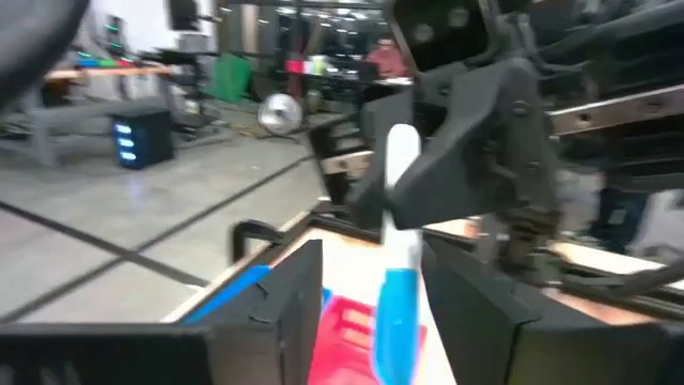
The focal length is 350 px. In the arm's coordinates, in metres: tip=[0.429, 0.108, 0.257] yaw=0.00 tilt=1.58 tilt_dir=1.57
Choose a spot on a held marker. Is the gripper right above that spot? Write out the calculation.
Held marker: pixel (399, 310)
Where the gripper would land: (375, 264)
Error right in the image ≈ 0.007 m
Error up in the image ≈ -0.007 m
Image right, in the arm's axes = (cos(yaw), sin(yaw)) = (cos(0.00), sin(0.00)) = (1.000, 0.000)
Image up, in the arm's axes = (-sin(yaw), cos(yaw)) = (0.000, 1.000)
Move = error right × image right + error up × image up = 0.007 × (1.000, 0.000) + (-0.007) × (0.000, 1.000) = (0.007, -0.007) m
New position = tip + move = (0.429, 0.108) + (0.007, -0.007) = (0.436, 0.101) m
Distance to move = √(0.007² + (-0.007)²) = 0.010 m
Lined up (within 0.02 m)? 0.010 < 0.02, so yes
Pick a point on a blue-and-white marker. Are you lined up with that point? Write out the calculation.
Blue-and-white marker: pixel (398, 289)
Where the gripper would land: (375, 264)
Error right in the image ≈ 0.007 m
Error up in the image ≈ -0.004 m
Image right, in the arm's axes = (cos(yaw), sin(yaw)) = (cos(0.00), sin(0.00)) = (1.000, 0.000)
Image up, in the arm's axes = (-sin(yaw), cos(yaw)) = (0.000, 1.000)
Move = error right × image right + error up × image up = 0.007 × (1.000, 0.000) + (-0.004) × (0.000, 1.000) = (0.007, -0.004) m
New position = tip + move = (0.429, 0.108) + (0.007, -0.004) = (0.436, 0.104) m
Distance to move = √(0.007² + (-0.004)²) = 0.008 m
Lined up (within 0.02 m)? 0.008 < 0.02, so yes
